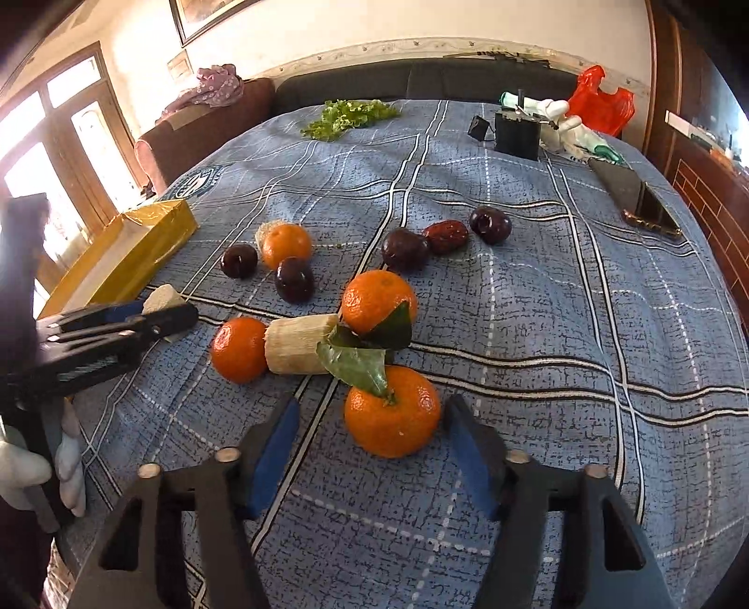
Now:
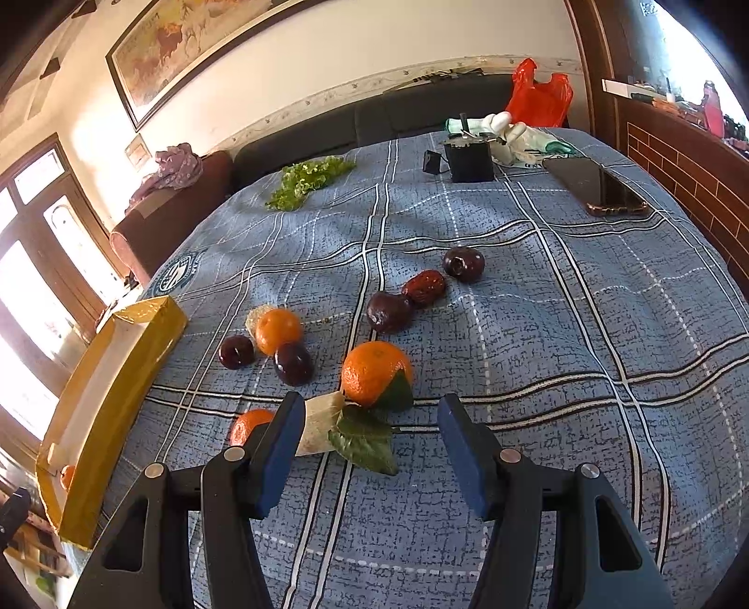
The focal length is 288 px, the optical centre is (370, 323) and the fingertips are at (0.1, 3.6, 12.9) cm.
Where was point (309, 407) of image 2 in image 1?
[301, 323]
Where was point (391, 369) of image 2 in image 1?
[396, 301]
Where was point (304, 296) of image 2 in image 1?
[321, 219]
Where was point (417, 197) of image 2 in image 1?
[457, 154]
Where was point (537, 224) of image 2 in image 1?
[571, 210]
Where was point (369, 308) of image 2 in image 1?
[385, 242]
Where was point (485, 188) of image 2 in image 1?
[526, 164]
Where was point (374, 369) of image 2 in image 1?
[379, 297]
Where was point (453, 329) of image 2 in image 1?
[466, 283]
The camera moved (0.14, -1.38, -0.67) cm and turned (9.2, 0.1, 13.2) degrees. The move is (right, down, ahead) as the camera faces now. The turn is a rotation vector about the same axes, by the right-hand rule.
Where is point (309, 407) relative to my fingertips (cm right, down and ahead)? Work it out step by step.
Same point in image 1: (301, 323)
Lens distortion: too large to triangulate
Depth by eye ≈ 13.6 cm
Right of the camera ≈ -3.0 cm
Down from the camera ≈ 4.1 cm
Offset = (right, down, depth) − fingertips = (-3.0, 4.1, 13.6) − (0.1, 3.6, 12.9) = (-3.1, 0.5, 0.7) cm
Would the fingertips close on that exact spot? maybe
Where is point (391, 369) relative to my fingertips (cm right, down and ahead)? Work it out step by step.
Same point in image 1: (396, 301)
Lens distortion: small
Without the rotation = (396, 301) rotated by (-9.2, -0.1, -13.2) degrees = (395, 342)
Parallax in y = 342 − 369 = -27 px
Pixels from centre = 342 − 323 = 19 px
Depth = (focal length × move down − pixels from centre × move ahead) ÷ parallax = (288 × (-1.38) − 19 × (-0.67)) ÷ (-27) = (-397.44 − (-12.73)) ÷ (-27) = -384.71 ÷ (-27) = 14.2 cm
Right of the camera = (x − centre x) × depth ÷ focal length = (391 − 370) × 14.2 ÷ 288 = 1.0 cm
Down from the camera = (y − centre y) × depth ÷ focal length = (369 − 323) × 14.2 ÷ 288 = 2.3 cm
Offset = (right, down, depth) − fingertips = (1.0, 2.3, 14.2) − (0.1, 3.6, 12.9) = (0.9, -1.3, 1.3) cm
Would the fingertips close on that exact spot? no
